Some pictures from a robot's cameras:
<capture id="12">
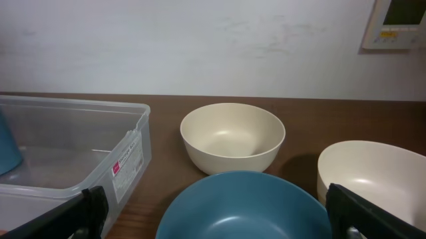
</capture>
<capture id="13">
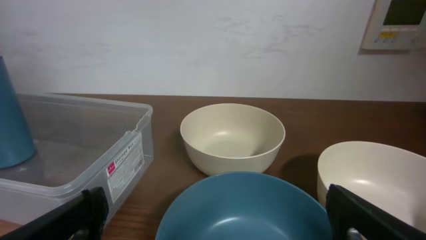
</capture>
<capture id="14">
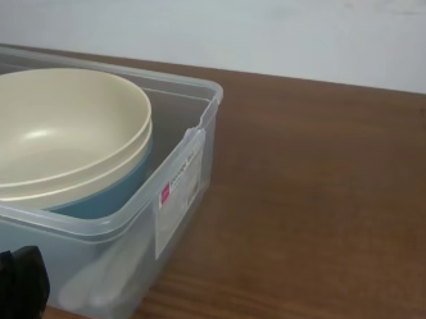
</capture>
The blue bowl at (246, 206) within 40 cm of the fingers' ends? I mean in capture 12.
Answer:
yes
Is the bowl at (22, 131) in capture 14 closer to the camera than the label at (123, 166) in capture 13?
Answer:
no
